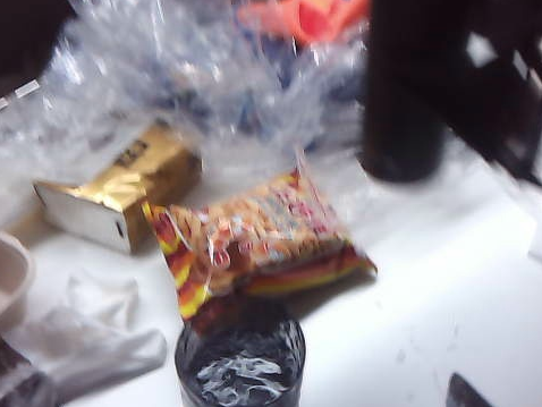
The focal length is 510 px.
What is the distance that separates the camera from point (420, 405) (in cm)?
38.6

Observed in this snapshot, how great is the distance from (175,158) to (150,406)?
9.20 inches

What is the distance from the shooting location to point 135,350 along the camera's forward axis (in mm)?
400

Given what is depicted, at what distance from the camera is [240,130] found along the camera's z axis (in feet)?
1.729

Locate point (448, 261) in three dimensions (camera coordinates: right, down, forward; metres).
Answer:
(0.173, 0.056, 0.497)

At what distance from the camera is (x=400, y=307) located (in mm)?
454

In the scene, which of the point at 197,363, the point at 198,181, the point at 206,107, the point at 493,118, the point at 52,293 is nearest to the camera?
the point at 493,118

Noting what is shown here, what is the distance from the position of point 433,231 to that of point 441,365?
15.7 cm

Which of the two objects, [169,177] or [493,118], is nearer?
[493,118]

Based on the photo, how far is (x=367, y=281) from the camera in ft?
1.558

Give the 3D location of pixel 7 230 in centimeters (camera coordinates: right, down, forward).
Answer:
(-24.0, 2.4, 48.3)

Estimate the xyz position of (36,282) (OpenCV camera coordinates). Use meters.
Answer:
(-0.205, 0.069, 0.466)

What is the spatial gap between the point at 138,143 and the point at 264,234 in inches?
7.07

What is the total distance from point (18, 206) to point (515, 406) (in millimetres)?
456

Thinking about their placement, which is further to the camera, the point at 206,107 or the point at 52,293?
the point at 206,107

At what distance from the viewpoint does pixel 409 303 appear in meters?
0.457

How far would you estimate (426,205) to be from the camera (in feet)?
1.834

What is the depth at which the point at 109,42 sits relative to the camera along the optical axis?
1.576 ft

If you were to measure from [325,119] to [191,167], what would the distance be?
6.24 inches

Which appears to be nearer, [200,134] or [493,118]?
[493,118]

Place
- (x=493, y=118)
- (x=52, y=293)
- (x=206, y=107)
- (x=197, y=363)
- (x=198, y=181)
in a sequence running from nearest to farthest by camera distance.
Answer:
(x=493, y=118)
(x=197, y=363)
(x=52, y=293)
(x=206, y=107)
(x=198, y=181)

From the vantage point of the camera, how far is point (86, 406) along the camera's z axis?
0.382 metres

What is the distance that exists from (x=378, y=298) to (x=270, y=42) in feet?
1.017
